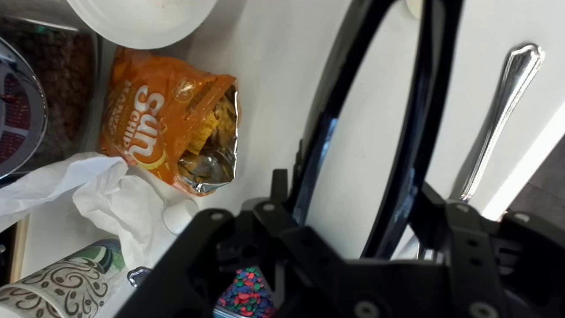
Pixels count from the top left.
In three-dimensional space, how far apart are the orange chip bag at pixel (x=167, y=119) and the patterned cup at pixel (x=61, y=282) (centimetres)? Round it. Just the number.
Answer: 20
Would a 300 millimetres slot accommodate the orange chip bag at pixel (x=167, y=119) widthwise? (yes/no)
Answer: Yes.
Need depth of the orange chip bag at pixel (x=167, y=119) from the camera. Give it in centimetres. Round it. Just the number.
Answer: 24
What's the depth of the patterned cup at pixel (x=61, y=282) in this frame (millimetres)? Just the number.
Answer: 303
